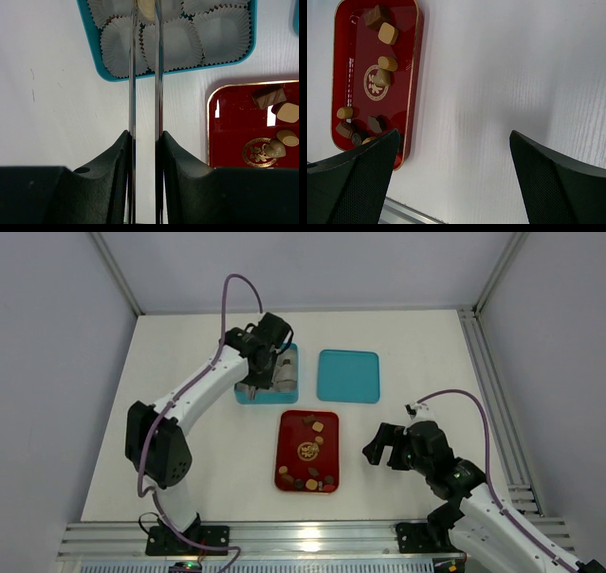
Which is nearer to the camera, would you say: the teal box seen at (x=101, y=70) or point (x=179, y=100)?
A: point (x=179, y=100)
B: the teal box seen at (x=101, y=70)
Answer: B
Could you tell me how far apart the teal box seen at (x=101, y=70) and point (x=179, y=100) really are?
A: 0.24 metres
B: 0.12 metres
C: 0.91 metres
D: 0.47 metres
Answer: B
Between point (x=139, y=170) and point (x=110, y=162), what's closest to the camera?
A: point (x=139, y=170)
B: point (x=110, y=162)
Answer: B
